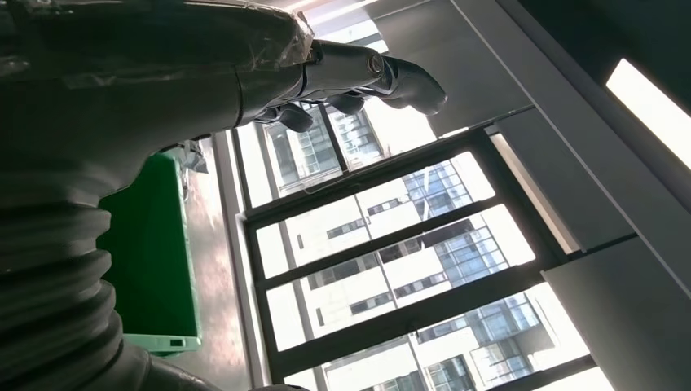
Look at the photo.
Q1. Range to the point at x=126, y=203? Answer in a sentence.
A1. That's 45.8 centimetres.

